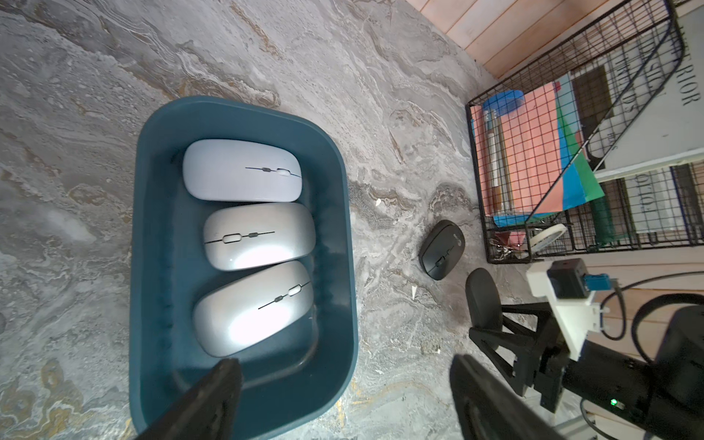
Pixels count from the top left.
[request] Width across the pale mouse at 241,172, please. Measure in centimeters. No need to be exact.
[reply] 6 centimeters.
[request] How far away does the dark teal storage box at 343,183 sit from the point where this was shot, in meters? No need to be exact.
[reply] 0.25 meters.
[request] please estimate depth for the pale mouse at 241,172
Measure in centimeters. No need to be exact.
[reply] 24 centimeters.
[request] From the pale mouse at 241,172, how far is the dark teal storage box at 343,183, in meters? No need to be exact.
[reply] 0.10 meters.
